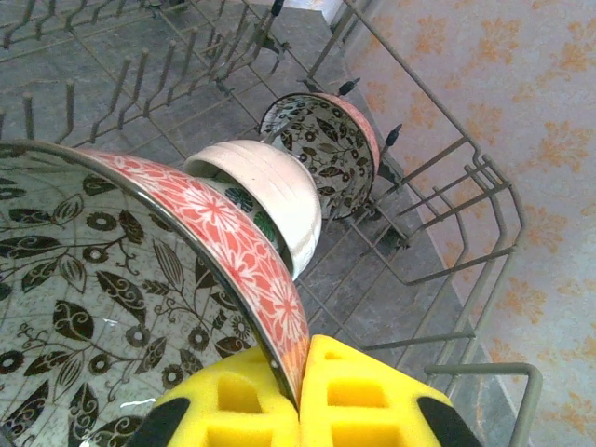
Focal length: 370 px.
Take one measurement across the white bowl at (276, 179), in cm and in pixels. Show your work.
Physical span ≈ 9.6 cm
Opposite edges: (218, 143), (317, 241)
Span in the image = √((317 - 218)² + (241 - 143)²) = 139 px
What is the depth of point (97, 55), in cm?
36.9
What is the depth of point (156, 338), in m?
0.136
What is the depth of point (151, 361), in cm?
13.6
